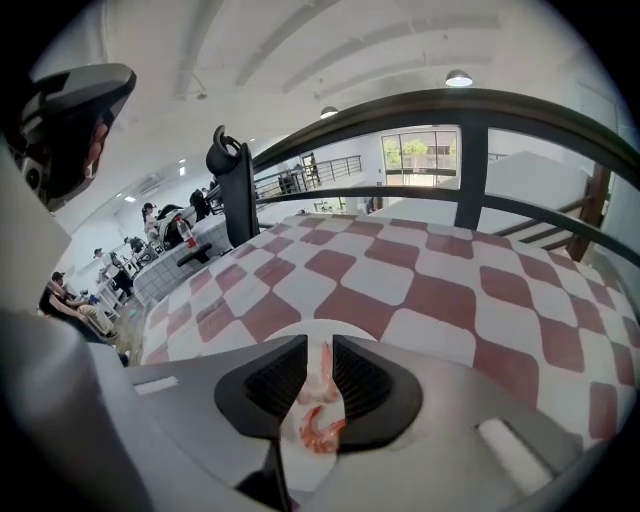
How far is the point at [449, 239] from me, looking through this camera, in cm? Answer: 22.4 centimeters.
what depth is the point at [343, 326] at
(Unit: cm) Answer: 14.6 centimeters.
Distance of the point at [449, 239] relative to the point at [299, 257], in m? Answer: 0.288 meters.
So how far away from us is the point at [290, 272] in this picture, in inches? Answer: 10.6 inches.
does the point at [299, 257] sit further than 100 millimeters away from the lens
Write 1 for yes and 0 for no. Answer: 1
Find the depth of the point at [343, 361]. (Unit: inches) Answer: 3.4 inches.
